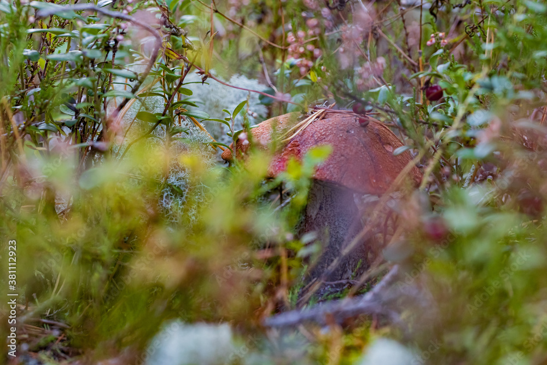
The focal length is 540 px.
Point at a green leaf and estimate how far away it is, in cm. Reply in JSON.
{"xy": [48, 30], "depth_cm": 26.9}
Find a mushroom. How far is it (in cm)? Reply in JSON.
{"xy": [338, 180], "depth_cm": 29.8}
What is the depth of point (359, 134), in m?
0.316
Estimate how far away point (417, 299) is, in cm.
21.9
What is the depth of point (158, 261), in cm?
23.8
